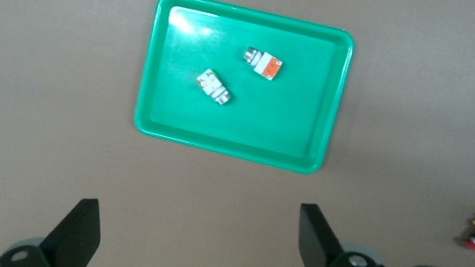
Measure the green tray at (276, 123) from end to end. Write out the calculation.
Real size ~ 33.6 cm
Edges: (146, 59), (337, 105)
Apparent size = sqrt((337 - 146)**2 + (105 - 59)**2) = 196 px
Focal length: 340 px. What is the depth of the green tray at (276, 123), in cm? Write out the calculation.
Distance = focal length * real size / apparent size = 340 * 33.6 / 196 = 58.3 cm
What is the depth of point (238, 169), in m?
0.626
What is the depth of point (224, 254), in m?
0.649
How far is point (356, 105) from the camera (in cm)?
59.7
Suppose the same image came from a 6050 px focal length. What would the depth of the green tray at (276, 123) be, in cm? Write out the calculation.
Distance = focal length * real size / apparent size = 6050 * 33.6 / 196 = 1037.1 cm
